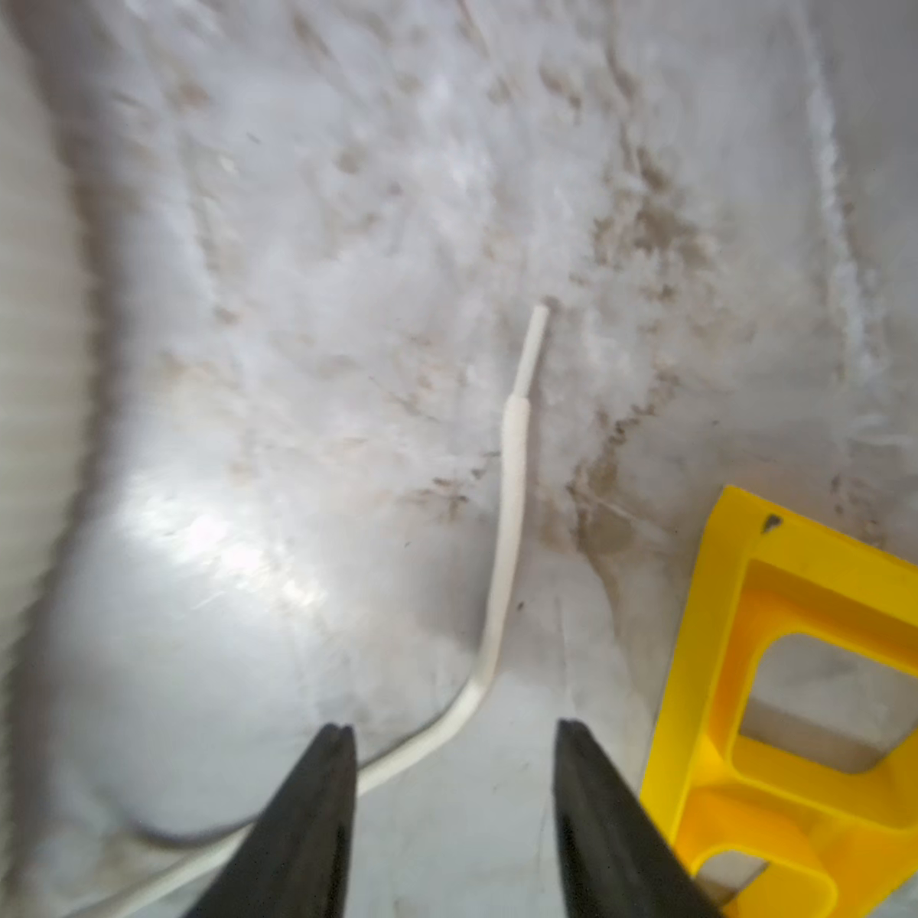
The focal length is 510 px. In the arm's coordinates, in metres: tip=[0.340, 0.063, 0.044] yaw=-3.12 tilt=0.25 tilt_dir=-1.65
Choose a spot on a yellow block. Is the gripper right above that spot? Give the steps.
Yellow block: pixel (841, 833)
Going straight down, the gripper lands at: (455, 654)
Offset right in the picture ≈ 0.099 m
Offset up in the picture ≈ -0.045 m
Picture right, in the arm's axes = (cos(yaw), sin(yaw)) = (cos(-3.12), sin(-3.12)) = (-1.000, -0.022)
Picture up, in the arm's axes = (-sin(yaw), cos(yaw)) = (0.022, -1.000)
Move = offset right * picture right + offset up * picture up = 0.099 * (-1.000, -0.022) + (-0.045) * (0.022, -1.000) = (-0.100, 0.043) m
Target = tip + move = (0.340, 0.063) + (-0.100, 0.043) = (0.240, 0.106) m
Distance to move = sqrt((-0.100)^2 + 0.043^2) = 0.109 m
Lined up (within 0.02 m)? 0.109 >= 0.02, so no
